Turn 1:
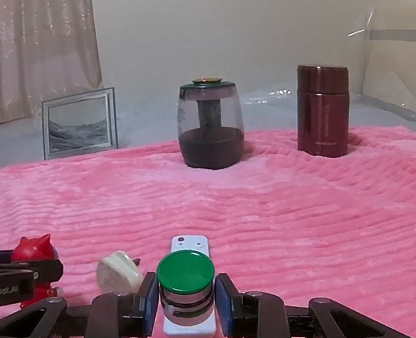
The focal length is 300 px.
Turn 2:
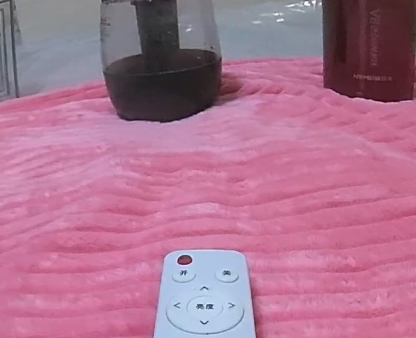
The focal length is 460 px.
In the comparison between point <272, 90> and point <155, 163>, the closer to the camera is point <155, 163>.
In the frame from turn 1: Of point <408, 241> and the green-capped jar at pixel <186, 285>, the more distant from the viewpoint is point <408, 241>.
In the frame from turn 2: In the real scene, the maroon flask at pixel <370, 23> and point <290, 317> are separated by 37.9 cm, point to point.
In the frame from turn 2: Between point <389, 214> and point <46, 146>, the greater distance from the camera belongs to point <46, 146>.
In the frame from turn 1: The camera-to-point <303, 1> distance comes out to 119.0 cm.
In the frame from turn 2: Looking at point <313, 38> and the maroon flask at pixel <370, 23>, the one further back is point <313, 38>.
